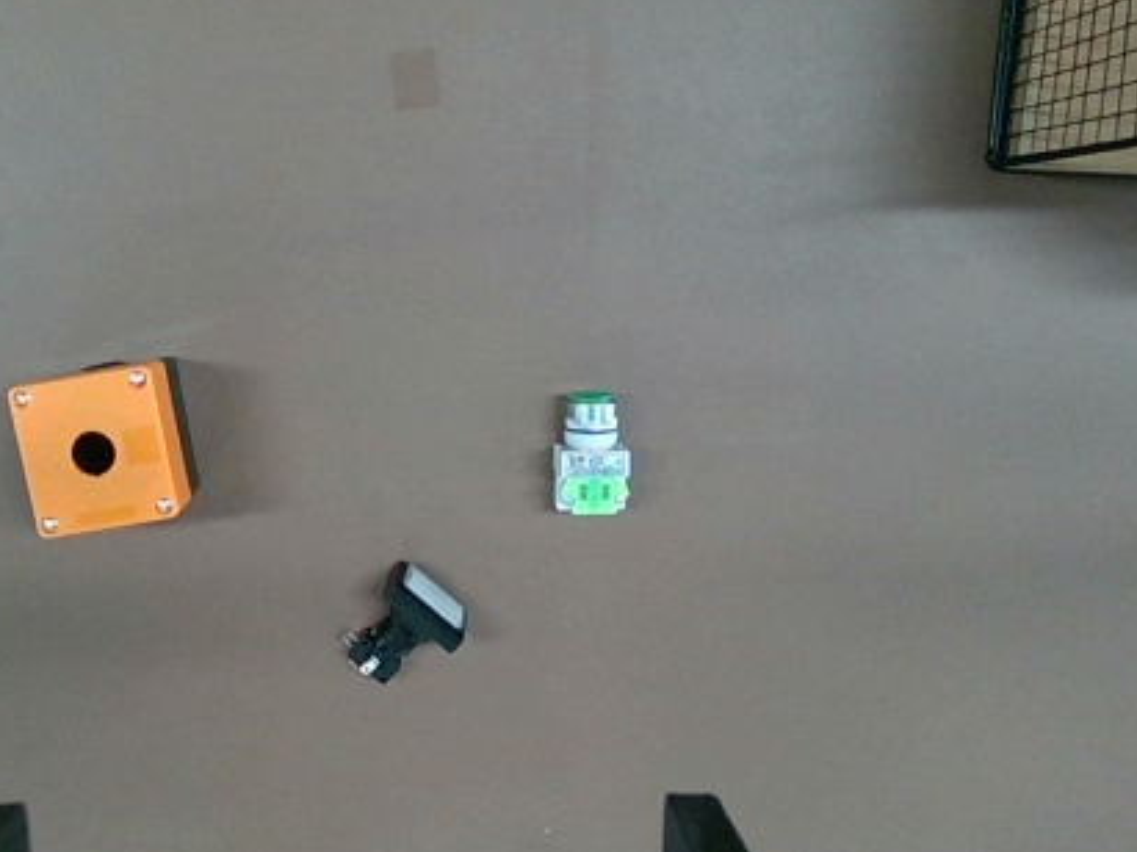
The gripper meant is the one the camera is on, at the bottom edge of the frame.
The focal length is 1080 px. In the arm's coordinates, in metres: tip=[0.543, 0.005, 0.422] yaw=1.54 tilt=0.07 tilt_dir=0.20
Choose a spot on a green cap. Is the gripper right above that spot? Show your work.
Green cap: pixel (593, 463)
Where the gripper would land: (389, 410)
Gap right in the image ~ 0.107 m
Gap up in the image ~ -0.027 m
Image right, in the arm's axes = (cos(yaw), sin(yaw)) = (cos(1.54), sin(1.54)) = (0.031, 1.000)
Image up, in the arm's axes = (-sin(yaw), cos(yaw)) = (-1.000, 0.031)
Move = gap right * image right + gap up * image up = 0.107 * (0.031, 1.000) + (-0.027) * (-1.000, 0.031) = (0.030, 0.106) m
Target = tip + move = (0.543, 0.005) + (0.030, 0.106) = (0.573, 0.111) m
Length of the move = sqrt(0.030**2 + 0.106**2) = 0.110 m
Lined up (within 0.02 m)? 0.110 >= 0.02, so no
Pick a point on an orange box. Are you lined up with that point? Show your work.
Orange box: pixel (98, 446)
Where the gripper would land: (389, 410)
Gap right in the image ~ -0.145 m
Gap up in the image ~ -0.007 m
Image right, in the arm's axes = (cos(yaw), sin(yaw)) = (cos(1.54), sin(1.54)) = (0.031, 1.000)
Image up, in the arm's axes = (-sin(yaw), cos(yaw)) = (-1.000, 0.031)
Move = gap right * image right + gap up * image up = -0.145 * (0.031, 1.000) + (-0.007) * (-1.000, 0.031) = (0.003, -0.145) m
Target = tip + move = (0.543, 0.005) + (0.003, -0.145) = (0.546, -0.140) m
Length of the move = sqrt(0.003**2 + (-0.145)**2) = 0.145 m
Lined up (within 0.02 m)? 0.145 >= 0.02, so no
